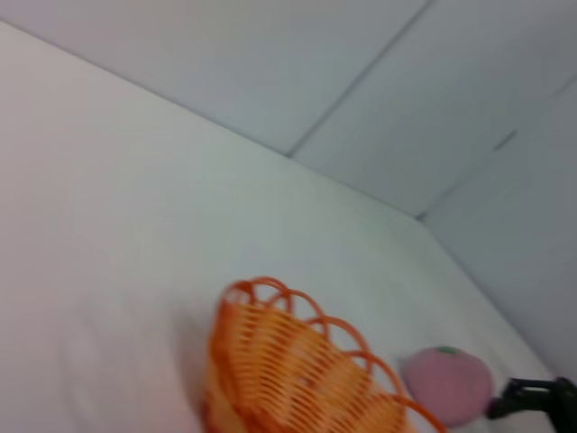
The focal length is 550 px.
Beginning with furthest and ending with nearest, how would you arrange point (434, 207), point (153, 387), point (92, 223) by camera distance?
point (434, 207)
point (92, 223)
point (153, 387)

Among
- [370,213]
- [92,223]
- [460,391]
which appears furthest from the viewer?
[370,213]

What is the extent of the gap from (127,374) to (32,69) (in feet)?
0.735

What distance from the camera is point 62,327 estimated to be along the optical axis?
21.7cm

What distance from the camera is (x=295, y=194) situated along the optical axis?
0.541 metres

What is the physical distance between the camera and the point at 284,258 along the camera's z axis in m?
0.412

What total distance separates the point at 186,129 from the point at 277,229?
11.5 cm

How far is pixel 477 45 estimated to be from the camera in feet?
2.029

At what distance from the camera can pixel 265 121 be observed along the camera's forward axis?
1.820ft

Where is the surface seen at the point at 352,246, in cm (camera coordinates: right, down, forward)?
(7.0, 2.8, 55.0)

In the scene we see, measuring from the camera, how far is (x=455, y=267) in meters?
0.822

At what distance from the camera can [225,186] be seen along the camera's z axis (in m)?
0.433

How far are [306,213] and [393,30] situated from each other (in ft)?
0.658

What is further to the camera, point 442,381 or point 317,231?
point 317,231

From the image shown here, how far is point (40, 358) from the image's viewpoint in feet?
0.655

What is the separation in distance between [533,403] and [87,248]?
337mm

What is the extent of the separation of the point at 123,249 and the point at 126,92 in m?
0.194

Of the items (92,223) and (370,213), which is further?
(370,213)

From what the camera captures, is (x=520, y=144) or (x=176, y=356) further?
(x=520, y=144)

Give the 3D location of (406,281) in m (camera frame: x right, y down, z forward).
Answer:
(0.133, 0.068, 0.591)

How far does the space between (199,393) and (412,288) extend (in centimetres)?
38.9

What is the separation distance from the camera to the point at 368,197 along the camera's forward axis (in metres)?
0.757

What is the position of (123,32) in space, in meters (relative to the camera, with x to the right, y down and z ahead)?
(-0.120, -0.142, 0.419)
